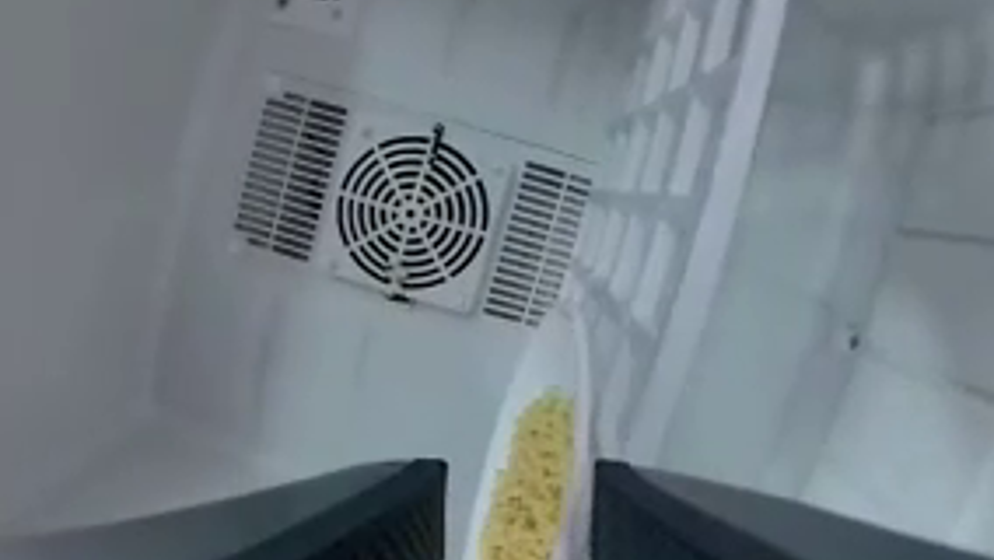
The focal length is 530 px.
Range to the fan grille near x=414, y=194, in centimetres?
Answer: 27.7 centimetres
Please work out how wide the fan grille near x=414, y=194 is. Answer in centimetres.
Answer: 8.4 centimetres
